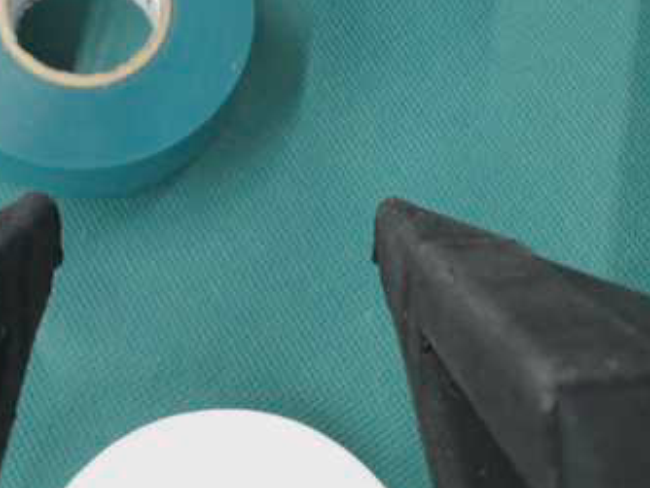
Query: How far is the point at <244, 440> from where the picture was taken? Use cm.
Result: About 23.7 cm from the camera.
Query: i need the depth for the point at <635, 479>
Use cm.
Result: That's 8.2 cm.
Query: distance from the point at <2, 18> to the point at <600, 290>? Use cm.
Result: ~17.4 cm
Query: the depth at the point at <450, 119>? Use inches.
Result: Somewhere near 11.1 in.
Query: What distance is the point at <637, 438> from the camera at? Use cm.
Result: Looks like 8.5 cm.
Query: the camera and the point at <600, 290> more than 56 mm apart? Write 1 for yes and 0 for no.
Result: 1
